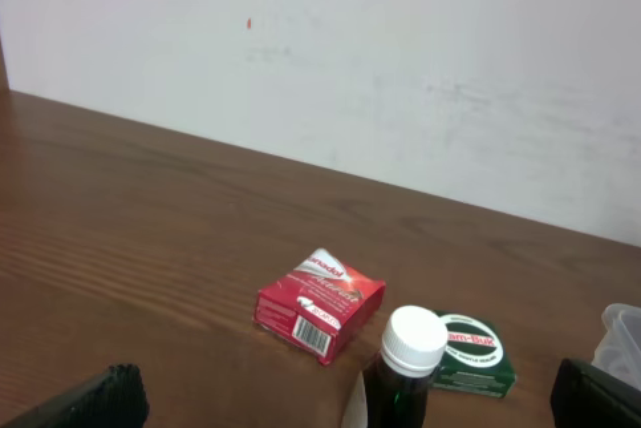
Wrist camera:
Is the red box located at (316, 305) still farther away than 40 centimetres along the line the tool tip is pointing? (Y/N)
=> N.
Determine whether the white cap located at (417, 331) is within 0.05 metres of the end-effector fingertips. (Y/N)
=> N.
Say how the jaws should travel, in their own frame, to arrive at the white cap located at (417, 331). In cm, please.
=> right 3.7 / down 6.0 / forward 9.2
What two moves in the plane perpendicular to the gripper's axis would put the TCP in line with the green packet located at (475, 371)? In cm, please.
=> right 10.0 / down 15.8
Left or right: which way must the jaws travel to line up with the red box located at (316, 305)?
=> left
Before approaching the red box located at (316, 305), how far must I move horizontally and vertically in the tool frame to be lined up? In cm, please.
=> left 1.7 / down 11.7
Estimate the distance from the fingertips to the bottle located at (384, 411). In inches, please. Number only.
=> 5.3
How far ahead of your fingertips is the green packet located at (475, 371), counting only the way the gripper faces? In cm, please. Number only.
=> 16.6
